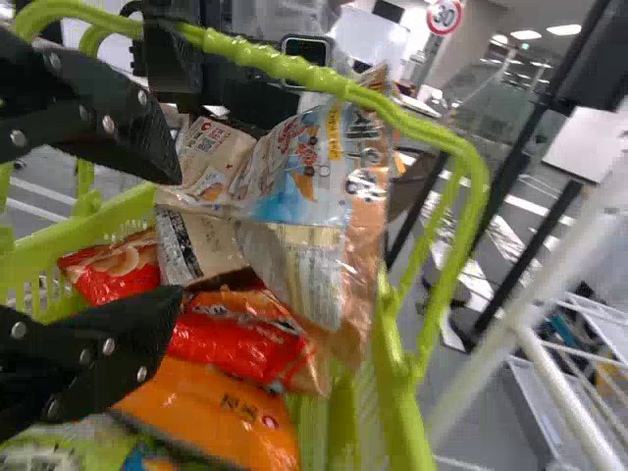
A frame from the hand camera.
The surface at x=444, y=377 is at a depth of 168 cm.
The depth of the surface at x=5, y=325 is 10 cm.
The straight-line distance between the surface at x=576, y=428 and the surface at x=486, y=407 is 160 cm.
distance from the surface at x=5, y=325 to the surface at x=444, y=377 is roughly 180 cm
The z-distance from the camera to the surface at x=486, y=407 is 157 cm.
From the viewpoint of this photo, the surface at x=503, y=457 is 137 cm away.
